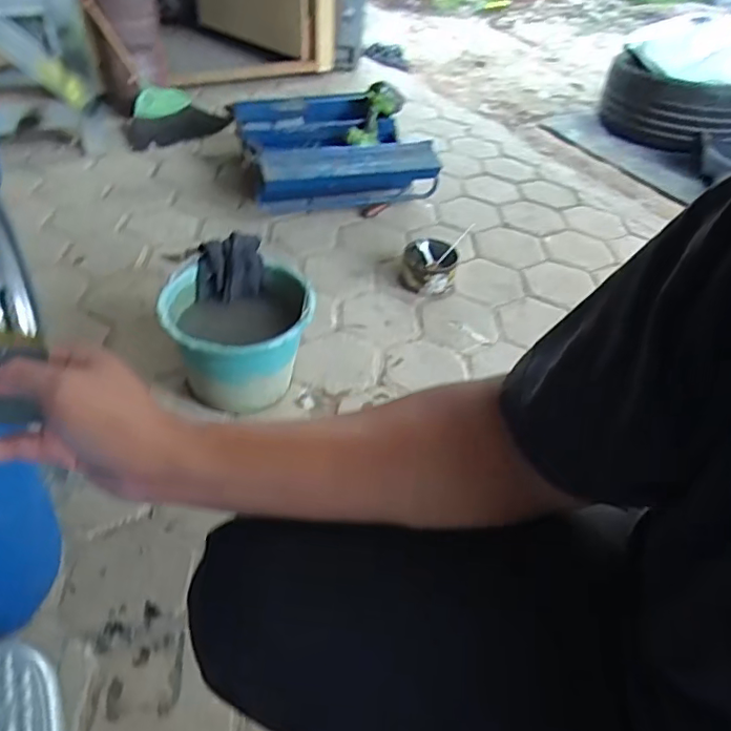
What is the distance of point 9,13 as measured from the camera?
5.115 ft

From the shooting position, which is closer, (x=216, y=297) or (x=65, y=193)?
(x=216, y=297)

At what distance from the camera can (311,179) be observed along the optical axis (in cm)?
158.5

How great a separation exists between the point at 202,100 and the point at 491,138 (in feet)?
3.66

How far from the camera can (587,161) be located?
222.2cm

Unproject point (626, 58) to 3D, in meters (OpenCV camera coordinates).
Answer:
(0.951, -1.119, 2.125)

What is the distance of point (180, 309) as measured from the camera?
116.7cm

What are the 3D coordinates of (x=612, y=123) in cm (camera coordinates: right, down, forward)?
(99.3, -97.2, 234.2)

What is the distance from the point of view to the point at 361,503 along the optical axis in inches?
15.89

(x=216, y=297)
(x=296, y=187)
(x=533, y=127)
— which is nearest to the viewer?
(x=216, y=297)

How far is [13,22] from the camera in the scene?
1538 millimetres

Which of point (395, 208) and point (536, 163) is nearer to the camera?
point (395, 208)

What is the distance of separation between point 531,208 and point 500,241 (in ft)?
0.82

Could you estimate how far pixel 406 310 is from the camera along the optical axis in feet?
4.85

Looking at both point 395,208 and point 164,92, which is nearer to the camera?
point 395,208

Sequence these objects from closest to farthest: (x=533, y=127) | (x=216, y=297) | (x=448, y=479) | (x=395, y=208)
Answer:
(x=448, y=479) → (x=216, y=297) → (x=395, y=208) → (x=533, y=127)

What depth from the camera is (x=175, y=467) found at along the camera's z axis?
38.1 centimetres

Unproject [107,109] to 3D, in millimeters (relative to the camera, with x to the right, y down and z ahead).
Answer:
(-904, -897, 2045)

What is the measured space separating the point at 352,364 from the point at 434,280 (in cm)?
31.2

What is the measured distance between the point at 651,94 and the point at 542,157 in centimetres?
45.7

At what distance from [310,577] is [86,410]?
196 millimetres

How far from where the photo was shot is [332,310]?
4.787 feet

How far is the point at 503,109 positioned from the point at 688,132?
74.3cm
